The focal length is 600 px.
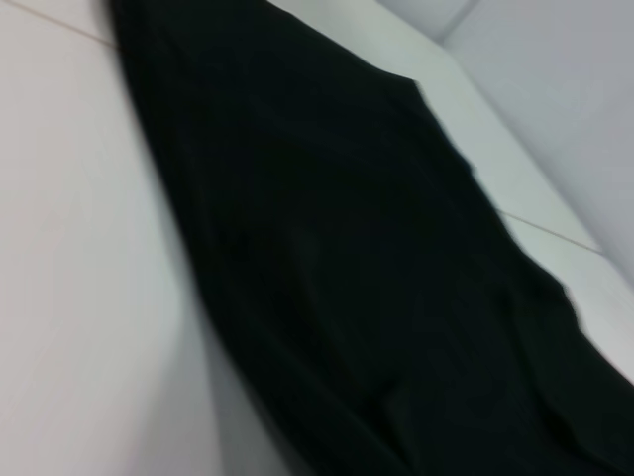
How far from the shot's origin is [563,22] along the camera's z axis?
3.687 ft

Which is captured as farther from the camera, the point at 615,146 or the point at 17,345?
the point at 615,146

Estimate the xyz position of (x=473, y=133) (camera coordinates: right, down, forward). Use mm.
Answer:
(262, -175, 978)

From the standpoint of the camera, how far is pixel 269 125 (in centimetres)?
49.2

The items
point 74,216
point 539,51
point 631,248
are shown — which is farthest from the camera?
point 539,51

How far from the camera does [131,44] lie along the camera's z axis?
0.438 metres

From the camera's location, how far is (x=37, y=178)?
29.5 cm

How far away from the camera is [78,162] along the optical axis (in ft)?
1.057

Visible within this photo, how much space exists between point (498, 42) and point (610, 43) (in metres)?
0.218

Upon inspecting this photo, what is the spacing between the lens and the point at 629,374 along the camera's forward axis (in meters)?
0.686

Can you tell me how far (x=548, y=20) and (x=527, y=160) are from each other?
0.895 feet

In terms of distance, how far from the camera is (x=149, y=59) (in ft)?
1.434

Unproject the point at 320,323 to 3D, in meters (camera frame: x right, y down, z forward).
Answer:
(0.006, 0.048, 0.355)

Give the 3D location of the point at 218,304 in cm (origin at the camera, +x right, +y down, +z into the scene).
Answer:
(-4.8, 3.3, 31.4)

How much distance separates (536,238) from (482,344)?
0.386 meters

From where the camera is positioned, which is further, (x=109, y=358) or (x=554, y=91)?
(x=554, y=91)

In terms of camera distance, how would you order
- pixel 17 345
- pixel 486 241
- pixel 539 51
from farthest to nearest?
pixel 539 51, pixel 486 241, pixel 17 345

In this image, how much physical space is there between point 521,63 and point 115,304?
1090mm

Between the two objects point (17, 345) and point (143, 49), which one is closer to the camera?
point (17, 345)

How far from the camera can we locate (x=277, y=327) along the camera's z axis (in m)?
0.334

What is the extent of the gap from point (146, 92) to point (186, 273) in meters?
0.154

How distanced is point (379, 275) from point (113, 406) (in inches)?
9.92

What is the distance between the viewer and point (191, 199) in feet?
1.180
